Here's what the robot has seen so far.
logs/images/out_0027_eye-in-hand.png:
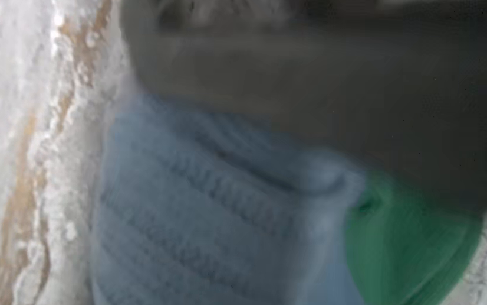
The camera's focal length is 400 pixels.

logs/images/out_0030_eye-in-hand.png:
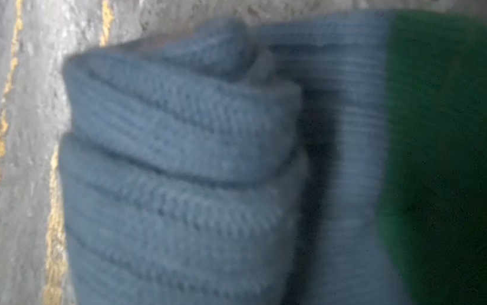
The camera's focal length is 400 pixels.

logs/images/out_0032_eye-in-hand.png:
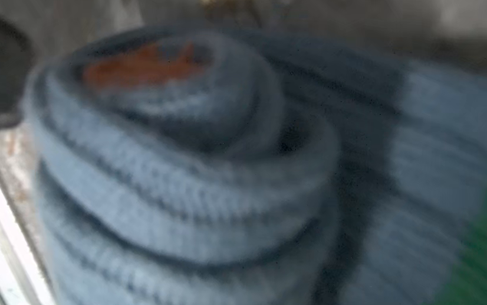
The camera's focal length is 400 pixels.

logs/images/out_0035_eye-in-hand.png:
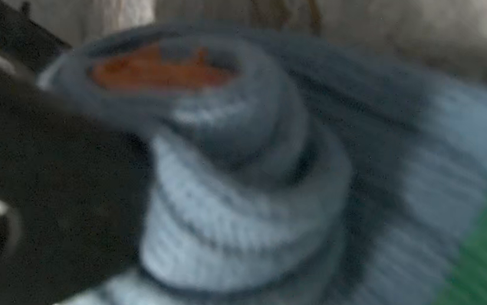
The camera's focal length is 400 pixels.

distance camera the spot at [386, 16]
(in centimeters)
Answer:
About 5.7 cm.
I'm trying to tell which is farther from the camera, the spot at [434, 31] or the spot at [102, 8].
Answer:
The spot at [102, 8].
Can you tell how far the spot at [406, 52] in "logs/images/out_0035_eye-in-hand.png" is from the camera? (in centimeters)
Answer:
About 5.8 cm.
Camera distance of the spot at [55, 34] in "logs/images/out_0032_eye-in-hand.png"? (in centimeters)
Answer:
About 8.6 cm.
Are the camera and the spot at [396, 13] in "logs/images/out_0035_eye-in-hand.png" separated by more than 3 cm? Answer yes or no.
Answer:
Yes.
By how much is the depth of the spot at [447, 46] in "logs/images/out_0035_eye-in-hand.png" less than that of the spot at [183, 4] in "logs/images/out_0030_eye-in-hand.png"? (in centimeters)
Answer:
3.9 cm.
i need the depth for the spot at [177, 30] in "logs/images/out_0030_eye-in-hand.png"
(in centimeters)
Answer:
About 9.5 cm.
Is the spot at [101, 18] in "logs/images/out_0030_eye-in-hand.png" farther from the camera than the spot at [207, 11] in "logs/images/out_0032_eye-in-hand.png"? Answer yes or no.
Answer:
Yes.
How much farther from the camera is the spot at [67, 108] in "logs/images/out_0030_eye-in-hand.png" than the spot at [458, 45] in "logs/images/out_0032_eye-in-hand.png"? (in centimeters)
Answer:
3.9 cm.
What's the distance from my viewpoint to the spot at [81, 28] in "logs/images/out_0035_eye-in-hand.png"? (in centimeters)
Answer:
About 8.5 cm.
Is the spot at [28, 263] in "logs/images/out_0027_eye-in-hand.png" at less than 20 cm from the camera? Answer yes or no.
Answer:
Yes.
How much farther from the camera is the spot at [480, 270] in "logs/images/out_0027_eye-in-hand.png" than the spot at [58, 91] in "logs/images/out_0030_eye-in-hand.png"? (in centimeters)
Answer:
9.8 cm.
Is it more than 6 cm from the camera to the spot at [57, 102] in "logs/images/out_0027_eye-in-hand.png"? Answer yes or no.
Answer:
Yes.
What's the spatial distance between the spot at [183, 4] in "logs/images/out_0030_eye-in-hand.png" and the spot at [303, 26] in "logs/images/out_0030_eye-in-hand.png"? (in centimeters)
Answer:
About 2.9 cm.
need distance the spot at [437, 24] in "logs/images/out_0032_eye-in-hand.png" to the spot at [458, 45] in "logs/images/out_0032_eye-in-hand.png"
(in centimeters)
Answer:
About 0.4 cm.
